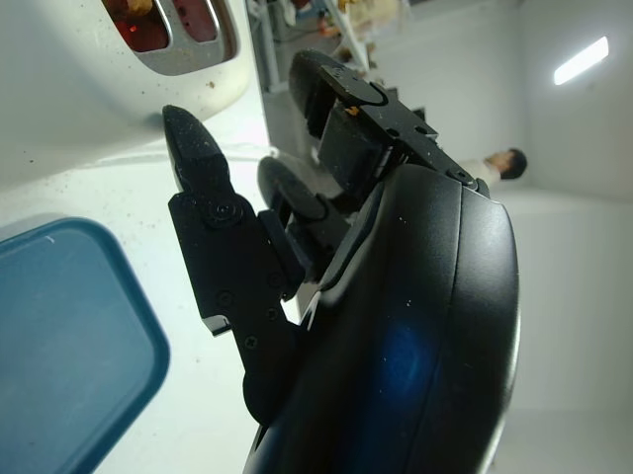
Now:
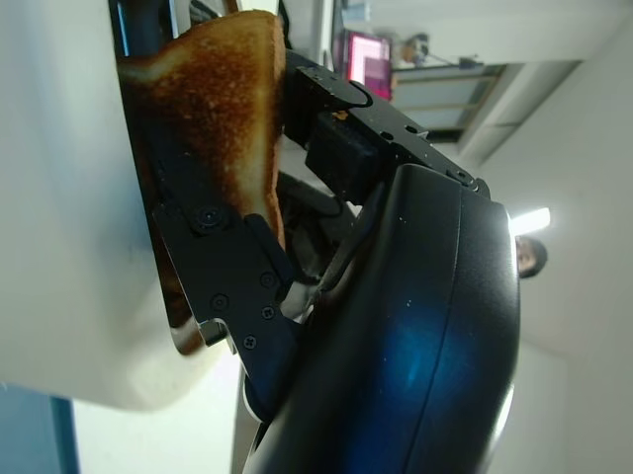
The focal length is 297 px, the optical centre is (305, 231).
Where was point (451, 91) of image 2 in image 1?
out of view
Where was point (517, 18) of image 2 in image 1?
out of view
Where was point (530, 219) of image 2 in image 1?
[586, 54]
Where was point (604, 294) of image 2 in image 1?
out of view
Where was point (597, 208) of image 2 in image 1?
out of view
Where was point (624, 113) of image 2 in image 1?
out of view
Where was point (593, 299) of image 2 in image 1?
out of view
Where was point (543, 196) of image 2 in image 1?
[599, 21]
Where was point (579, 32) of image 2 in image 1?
out of view
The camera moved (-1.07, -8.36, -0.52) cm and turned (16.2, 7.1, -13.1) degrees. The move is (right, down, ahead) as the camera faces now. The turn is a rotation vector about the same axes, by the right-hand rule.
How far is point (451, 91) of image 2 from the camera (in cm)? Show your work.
Same point in image 1: out of view, so can't triangulate
Depth by eye: about 322.9 cm
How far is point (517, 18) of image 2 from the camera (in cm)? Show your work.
Same point in image 1: out of view, so can't triangulate
Depth by eye: about 216.7 cm
